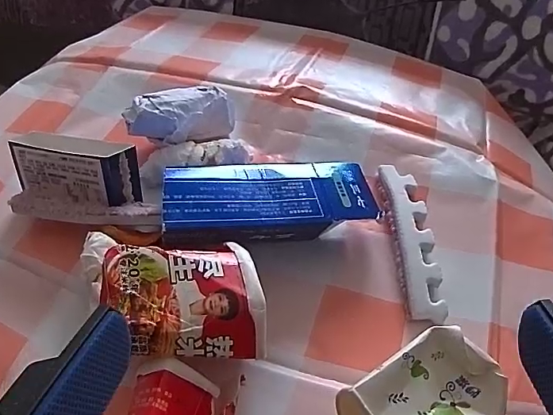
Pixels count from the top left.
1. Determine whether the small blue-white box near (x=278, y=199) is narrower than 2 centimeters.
no
